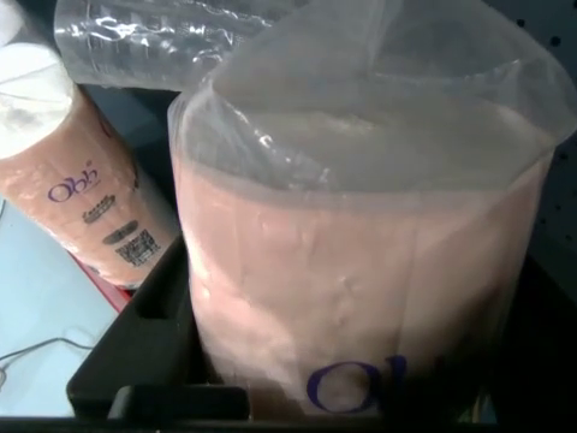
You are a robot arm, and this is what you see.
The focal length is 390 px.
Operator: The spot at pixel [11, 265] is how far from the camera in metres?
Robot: 1.35 meters
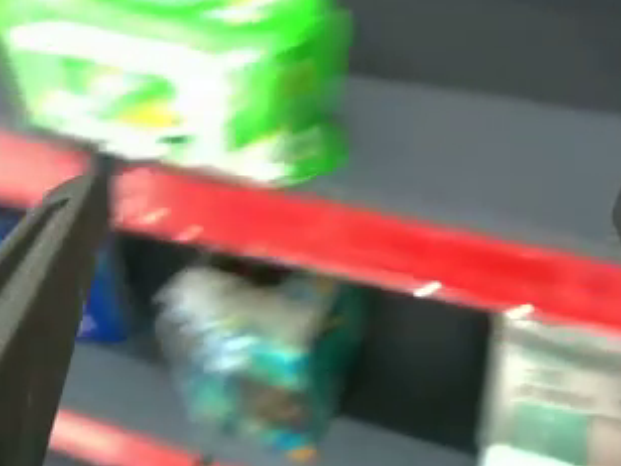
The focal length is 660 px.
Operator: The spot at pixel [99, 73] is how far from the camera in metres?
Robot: 0.36 meters
